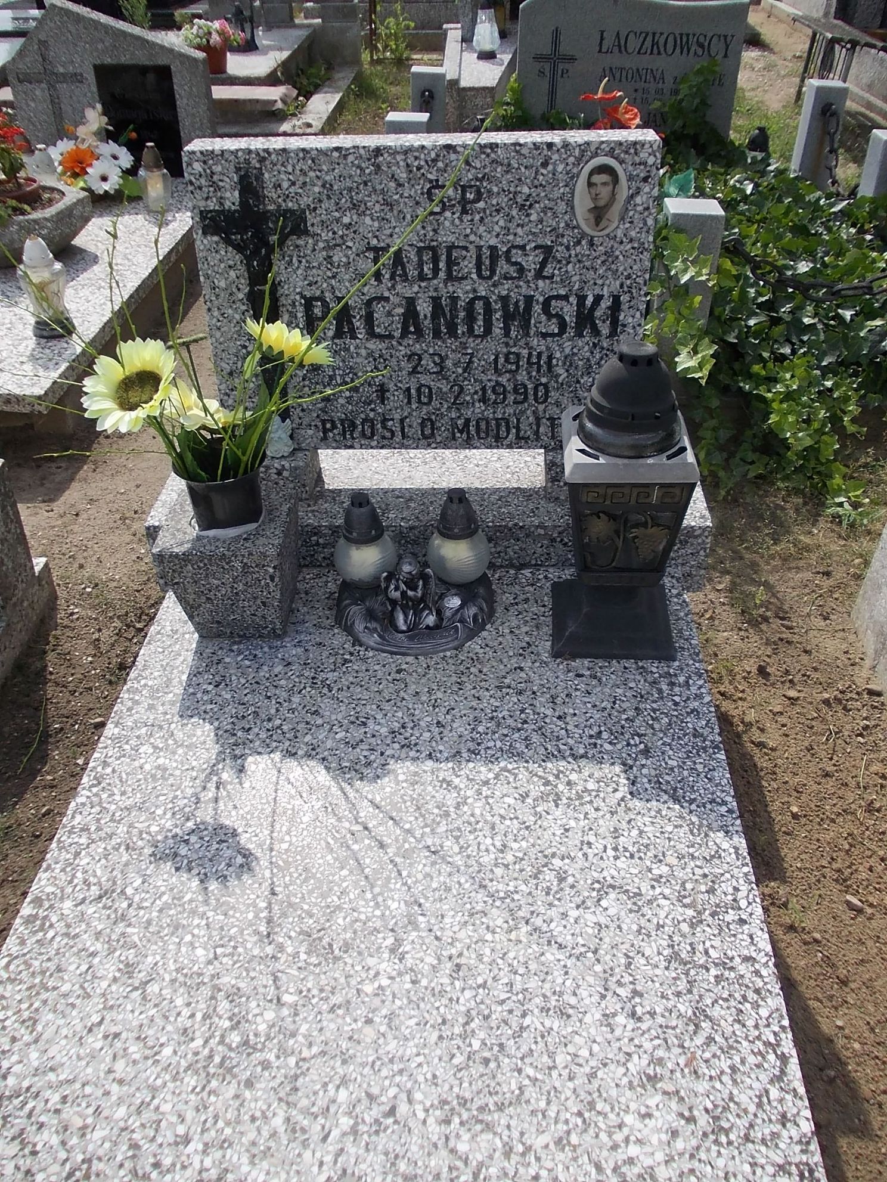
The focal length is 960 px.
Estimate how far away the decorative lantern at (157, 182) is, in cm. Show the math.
Opposite edges: (148, 142), (161, 213)
True size ≈ 24.0 cm
Apparent size = sqrt((161 - 148)^2 + (213 - 142)^2) = 72 px
Distance = focal length * true size / apparent size = 960 * 24.0 / 72 = 320.0 cm
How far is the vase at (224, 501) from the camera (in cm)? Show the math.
Opposite edges: (191, 507), (262, 497)
True size ≈ 11.6 cm
Apparent size = sqrt((262 - 191)^2 + (507 - 497)^2) = 72 px
Distance = focal length * true size / apparent size = 960 * 11.6 / 72 = 154.7 cm
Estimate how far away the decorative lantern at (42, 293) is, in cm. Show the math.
Opposite edges: (35, 236), (52, 338)
True size ≈ 25.3 cm
Apparent size = sqrt((52 - 35)^2 + (338 - 236)^2) = 103 px
Distance = focal length * true size / apparent size = 960 * 25.3 / 103 = 235.8 cm
